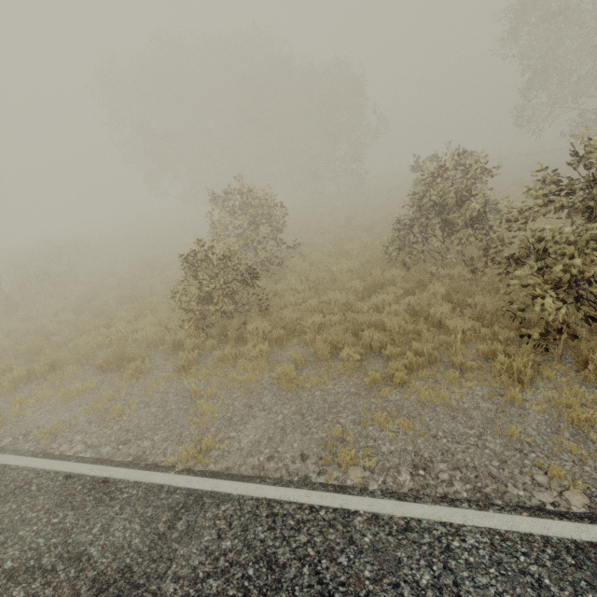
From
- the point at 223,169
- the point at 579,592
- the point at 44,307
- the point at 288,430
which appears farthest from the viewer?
the point at 223,169

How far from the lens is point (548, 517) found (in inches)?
119

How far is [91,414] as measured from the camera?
5.92m

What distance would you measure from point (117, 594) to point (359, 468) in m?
2.86

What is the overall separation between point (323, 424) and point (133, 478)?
9.25ft

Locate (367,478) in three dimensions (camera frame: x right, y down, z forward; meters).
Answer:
(0.87, 2.29, 3.80)

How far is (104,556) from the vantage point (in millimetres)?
3295

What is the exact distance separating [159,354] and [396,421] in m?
6.05

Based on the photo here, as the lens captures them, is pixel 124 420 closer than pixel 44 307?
Yes

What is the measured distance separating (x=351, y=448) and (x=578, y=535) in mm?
2299

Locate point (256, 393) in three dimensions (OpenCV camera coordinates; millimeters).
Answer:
(-790, 1802, 5680)

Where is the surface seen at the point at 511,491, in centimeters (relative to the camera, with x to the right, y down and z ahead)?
(241, 218, 337)

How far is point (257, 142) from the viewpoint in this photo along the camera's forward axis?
3375 centimetres

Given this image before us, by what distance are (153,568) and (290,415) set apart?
250 cm

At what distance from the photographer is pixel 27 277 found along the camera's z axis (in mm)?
15695

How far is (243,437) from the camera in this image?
477 centimetres

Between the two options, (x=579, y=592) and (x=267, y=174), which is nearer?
(x=579, y=592)

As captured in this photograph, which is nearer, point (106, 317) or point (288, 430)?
point (288, 430)

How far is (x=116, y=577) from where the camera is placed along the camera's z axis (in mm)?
3084

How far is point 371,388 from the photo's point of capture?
208 inches

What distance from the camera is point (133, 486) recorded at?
4.09 m

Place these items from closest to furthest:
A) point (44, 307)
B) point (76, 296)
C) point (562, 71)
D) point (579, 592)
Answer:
point (579, 592) < point (44, 307) < point (76, 296) < point (562, 71)
